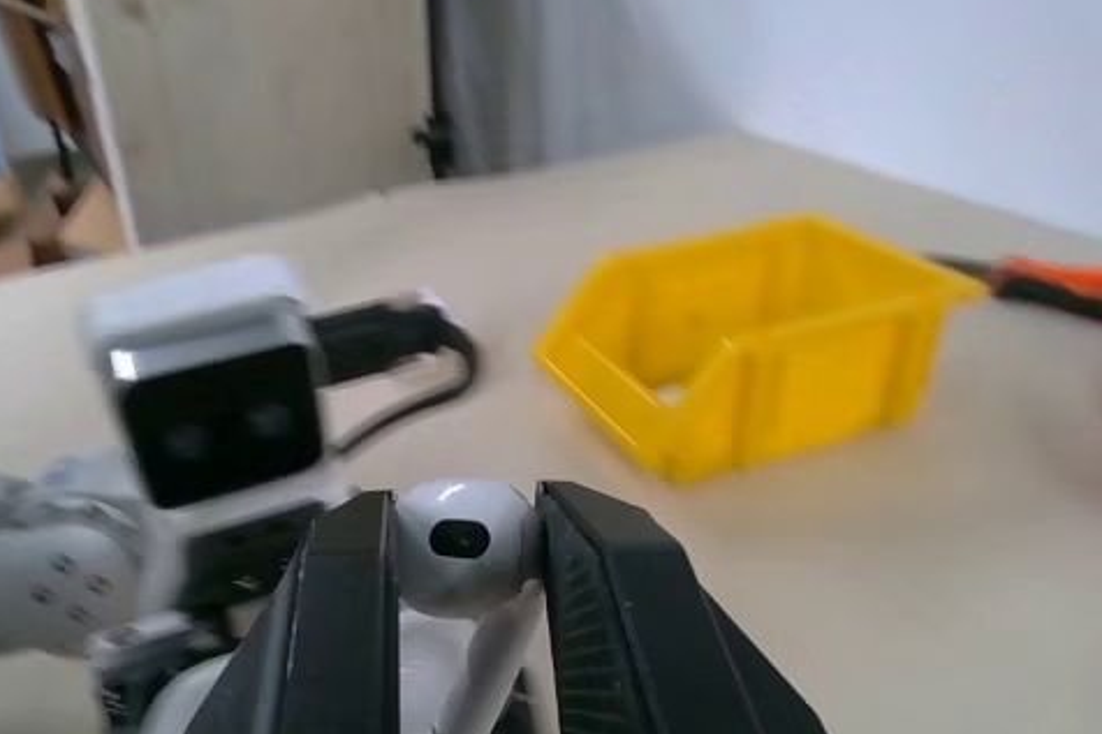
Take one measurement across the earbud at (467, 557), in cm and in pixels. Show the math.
Physical size ≈ 1.5 cm
Edges: (467, 480), (467, 617)
Size in the image = 617 − 480 = 137 px
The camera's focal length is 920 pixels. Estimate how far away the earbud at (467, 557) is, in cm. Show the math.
Distance = focal length × physical size ÷ size in the image = 920 × 1.5 ÷ 137 = 10.1 cm
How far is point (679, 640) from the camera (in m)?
0.068
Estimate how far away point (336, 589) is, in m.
0.074
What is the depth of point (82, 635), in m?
0.269
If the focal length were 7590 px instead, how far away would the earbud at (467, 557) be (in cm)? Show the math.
Distance = focal length × physical size ÷ size in the image = 7590 × 1.5 ÷ 137 = 83.1 cm
